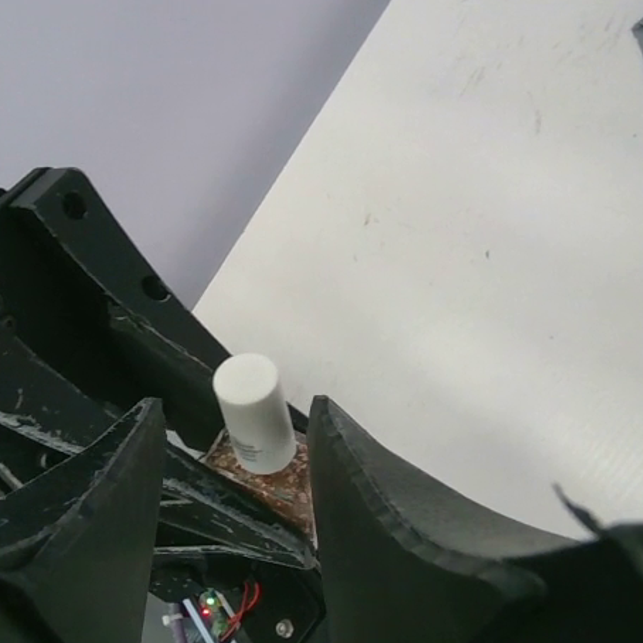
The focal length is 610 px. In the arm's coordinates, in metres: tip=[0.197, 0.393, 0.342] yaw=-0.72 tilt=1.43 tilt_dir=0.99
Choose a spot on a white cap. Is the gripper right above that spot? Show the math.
White cap: pixel (248, 390)
Going straight down, the gripper lands at: (237, 410)
Offset right in the image ≈ 0.011 m
Offset up in the image ≈ 0.000 m
Image right, in the arm's axes = (cos(yaw), sin(yaw)) = (cos(-0.72), sin(-0.72)) = (0.752, -0.659)
Image up, in the arm's axes = (-sin(yaw), cos(yaw)) = (0.659, 0.752)
Move = offset right × image right + offset up × image up = 0.011 × (0.752, -0.659) + 0.000 × (0.659, 0.752) = (0.008, -0.007) m
Goal = tip + move = (0.197, 0.393) + (0.008, -0.007) = (0.205, 0.386) m
Distance to move = √(0.008² + (-0.007)²) = 0.011 m
Lined up (within 0.02 m)? 0.011 < 0.02, so yes
